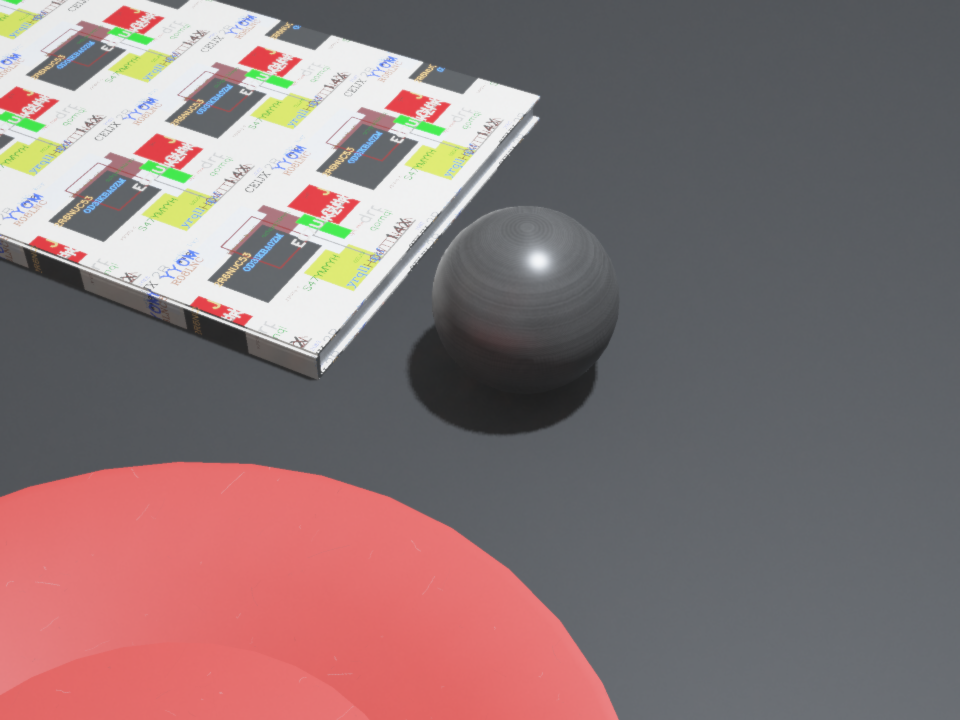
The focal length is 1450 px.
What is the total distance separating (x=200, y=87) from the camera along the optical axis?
1.811ft

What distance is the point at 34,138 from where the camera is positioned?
52.9 cm

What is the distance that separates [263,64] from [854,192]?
0.229 m

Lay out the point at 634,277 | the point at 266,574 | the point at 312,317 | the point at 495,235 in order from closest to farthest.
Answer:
the point at 266,574
the point at 495,235
the point at 312,317
the point at 634,277

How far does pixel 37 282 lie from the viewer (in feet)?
1.603

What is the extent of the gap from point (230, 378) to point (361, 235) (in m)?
0.070

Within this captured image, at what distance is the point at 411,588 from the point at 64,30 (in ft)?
1.033

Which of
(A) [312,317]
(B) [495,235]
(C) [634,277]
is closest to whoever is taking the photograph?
(B) [495,235]

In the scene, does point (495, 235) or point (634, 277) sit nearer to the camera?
point (495, 235)

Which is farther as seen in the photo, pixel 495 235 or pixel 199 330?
pixel 199 330

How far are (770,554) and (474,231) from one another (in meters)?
0.126

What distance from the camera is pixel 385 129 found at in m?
0.532

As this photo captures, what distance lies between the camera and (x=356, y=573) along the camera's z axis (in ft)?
1.265

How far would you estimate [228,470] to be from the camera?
404mm

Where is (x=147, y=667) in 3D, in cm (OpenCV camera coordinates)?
(-8.6, 8.0, 37.5)

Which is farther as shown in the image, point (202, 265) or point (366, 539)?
point (202, 265)

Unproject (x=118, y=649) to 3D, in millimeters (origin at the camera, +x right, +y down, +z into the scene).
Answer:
(-95, 76, 379)

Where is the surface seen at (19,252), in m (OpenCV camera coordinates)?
(-0.156, -0.036, 0.491)

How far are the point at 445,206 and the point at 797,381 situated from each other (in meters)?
0.135

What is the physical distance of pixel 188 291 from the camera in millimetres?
469

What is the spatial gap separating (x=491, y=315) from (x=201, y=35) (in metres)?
0.232

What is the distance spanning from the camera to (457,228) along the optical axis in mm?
508

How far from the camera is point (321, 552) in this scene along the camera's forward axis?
1.279 ft
